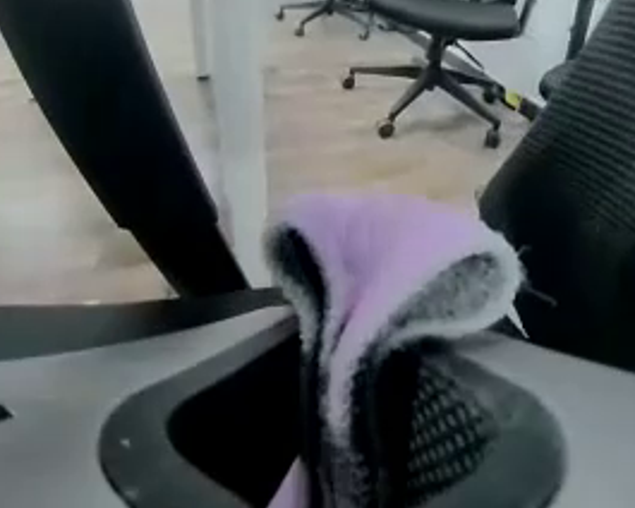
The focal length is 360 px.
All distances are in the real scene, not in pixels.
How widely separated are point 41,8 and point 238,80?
0.937 feet

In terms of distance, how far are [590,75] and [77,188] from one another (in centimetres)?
113.5

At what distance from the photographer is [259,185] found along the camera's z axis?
489mm

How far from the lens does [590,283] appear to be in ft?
0.488

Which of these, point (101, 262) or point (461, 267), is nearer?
point (461, 267)

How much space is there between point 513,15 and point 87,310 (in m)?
1.206

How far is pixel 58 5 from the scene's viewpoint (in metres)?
0.100

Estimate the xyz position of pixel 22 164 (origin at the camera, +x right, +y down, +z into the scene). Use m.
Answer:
(-0.926, -0.212, 0.967)

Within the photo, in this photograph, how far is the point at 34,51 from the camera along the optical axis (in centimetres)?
11.3

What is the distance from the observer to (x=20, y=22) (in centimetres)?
10.2

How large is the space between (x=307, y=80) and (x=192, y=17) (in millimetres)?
542

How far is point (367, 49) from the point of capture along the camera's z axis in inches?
67.37

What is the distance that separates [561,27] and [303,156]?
1.076 m

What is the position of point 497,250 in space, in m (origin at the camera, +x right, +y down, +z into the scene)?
(0.042, 0.001, 0.083)

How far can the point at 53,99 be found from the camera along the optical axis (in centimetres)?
13.1

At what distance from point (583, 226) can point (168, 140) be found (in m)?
0.195

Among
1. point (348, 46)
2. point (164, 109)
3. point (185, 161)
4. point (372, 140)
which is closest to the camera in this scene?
point (164, 109)

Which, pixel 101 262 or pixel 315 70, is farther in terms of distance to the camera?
pixel 315 70

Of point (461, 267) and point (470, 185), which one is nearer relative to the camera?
point (461, 267)

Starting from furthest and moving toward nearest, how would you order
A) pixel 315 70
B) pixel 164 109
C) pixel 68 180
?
pixel 315 70 → pixel 68 180 → pixel 164 109

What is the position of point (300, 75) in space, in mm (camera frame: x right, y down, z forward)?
(-84, -758, 1439)

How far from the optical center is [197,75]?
1382 millimetres

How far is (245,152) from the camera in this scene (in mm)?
442
